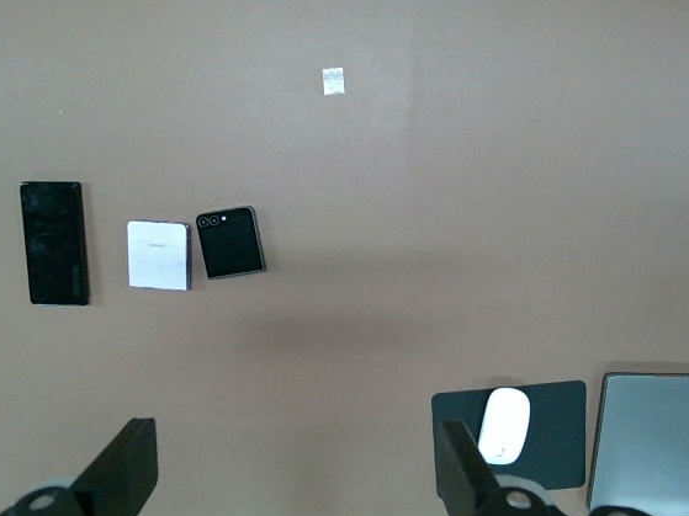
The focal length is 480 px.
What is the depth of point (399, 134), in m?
0.57
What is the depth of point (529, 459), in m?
0.65
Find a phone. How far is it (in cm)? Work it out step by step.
Position in the image: (51, 205)
Endpoints: (50, 183), (59, 305)
Size in pixels = sqrt((59 - 50)^2 + (305 - 183)^2) = 122 px
Real size: about 15.5 cm
Depth = focal length * real size / size in pixels = 480 * 15.5 / 122 = 61.0 cm
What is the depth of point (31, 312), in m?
0.62
